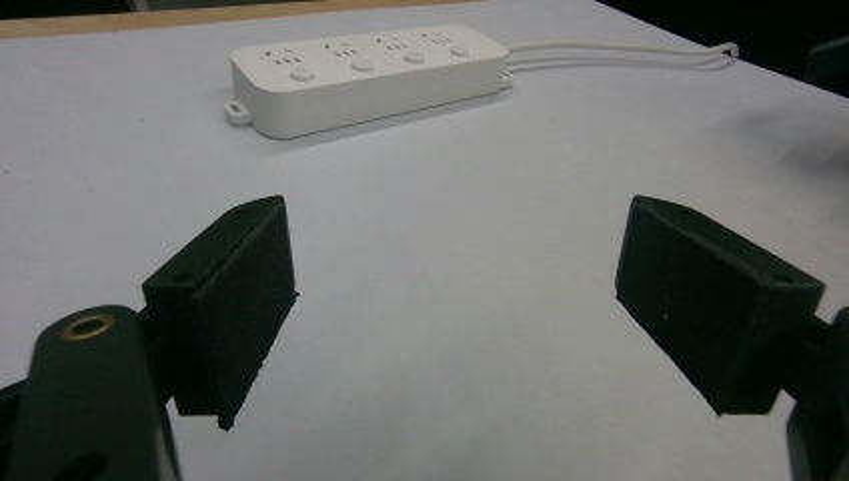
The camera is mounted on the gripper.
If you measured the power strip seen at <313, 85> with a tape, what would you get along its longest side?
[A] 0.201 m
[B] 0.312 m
A

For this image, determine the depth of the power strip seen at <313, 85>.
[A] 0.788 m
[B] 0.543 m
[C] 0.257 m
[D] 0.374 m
C

